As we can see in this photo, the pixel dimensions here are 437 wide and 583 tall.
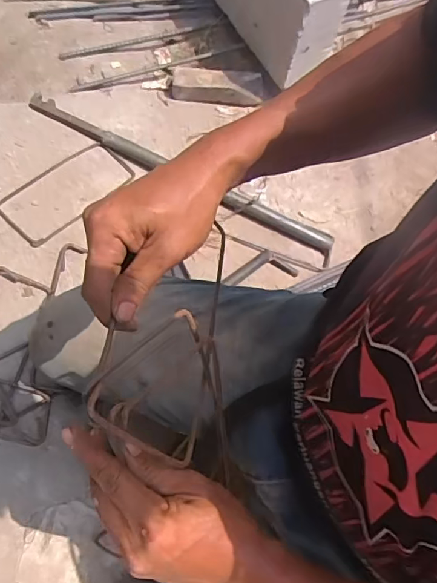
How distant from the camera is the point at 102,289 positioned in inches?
12.75

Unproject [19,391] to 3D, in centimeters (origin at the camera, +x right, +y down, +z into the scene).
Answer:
(-28.2, 14.2, 64.9)

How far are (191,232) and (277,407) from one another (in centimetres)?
22.7

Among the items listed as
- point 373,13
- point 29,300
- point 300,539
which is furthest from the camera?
point 373,13

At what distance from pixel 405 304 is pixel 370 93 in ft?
0.599

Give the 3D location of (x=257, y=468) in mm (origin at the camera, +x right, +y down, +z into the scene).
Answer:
(37, 176, 470)

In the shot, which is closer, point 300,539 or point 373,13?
point 300,539

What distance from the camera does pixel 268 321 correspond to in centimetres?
51.1

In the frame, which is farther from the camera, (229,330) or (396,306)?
(229,330)

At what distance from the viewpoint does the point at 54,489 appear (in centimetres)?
60.5

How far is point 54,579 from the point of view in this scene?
56.6 centimetres

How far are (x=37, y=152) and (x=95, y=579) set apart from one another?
2.244ft

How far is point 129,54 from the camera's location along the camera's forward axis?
104.6 cm

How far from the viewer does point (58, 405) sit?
0.667m

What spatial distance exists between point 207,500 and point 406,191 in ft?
2.893

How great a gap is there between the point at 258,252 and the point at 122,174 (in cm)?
29.1

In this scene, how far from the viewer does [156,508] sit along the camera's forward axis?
30.3 centimetres

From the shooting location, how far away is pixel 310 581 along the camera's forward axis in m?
0.326

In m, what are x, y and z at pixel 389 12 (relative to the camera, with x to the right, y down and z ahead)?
(0.429, -0.705, 1.260)

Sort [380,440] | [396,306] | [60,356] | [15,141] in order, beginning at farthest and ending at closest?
[15,141]
[60,356]
[380,440]
[396,306]

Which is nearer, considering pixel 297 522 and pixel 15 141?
pixel 297 522

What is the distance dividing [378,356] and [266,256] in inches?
23.80

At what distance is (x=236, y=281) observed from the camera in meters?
0.836
